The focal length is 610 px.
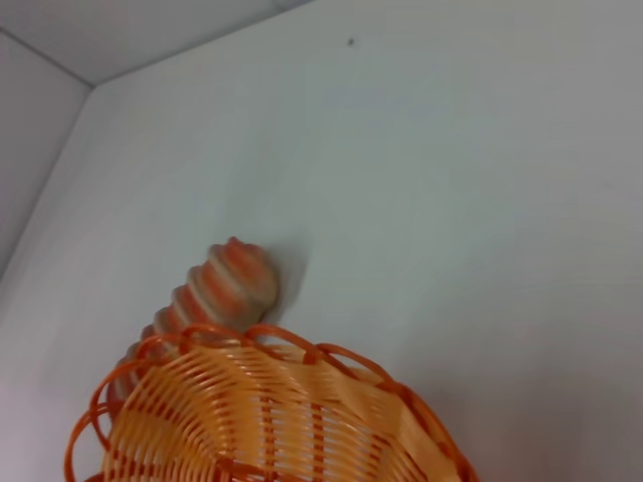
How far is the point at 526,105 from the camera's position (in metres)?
0.31

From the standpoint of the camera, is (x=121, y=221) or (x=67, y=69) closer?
(x=121, y=221)

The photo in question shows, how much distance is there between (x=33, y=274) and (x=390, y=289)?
1.728 ft

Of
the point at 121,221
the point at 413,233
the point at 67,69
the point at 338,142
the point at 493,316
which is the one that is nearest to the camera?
the point at 493,316

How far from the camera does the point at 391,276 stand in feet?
1.06

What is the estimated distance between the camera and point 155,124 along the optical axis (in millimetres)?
634

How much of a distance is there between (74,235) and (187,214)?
218mm

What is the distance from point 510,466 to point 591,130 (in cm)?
15.1

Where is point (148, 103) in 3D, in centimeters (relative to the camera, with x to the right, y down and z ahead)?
(-19.7, -15.2, 67.1)

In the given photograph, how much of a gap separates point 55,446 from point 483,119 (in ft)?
1.38

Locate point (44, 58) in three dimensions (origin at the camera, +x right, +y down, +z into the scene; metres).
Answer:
(-0.362, -0.235, 0.784)

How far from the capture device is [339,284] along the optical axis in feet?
1.15

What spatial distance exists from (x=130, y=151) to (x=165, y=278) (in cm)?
22.0

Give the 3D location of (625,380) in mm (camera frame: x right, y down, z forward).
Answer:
(108, 50, 224)

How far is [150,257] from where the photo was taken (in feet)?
1.72

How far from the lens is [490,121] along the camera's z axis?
320mm

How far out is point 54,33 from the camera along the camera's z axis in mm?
721

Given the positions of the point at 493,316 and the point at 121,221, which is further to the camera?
the point at 121,221

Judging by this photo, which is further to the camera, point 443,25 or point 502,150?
point 443,25

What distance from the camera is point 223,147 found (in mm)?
513

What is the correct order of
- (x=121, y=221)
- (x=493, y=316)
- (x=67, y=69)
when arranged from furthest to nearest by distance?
(x=67, y=69), (x=121, y=221), (x=493, y=316)

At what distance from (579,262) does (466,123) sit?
10.9cm

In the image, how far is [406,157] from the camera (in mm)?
353
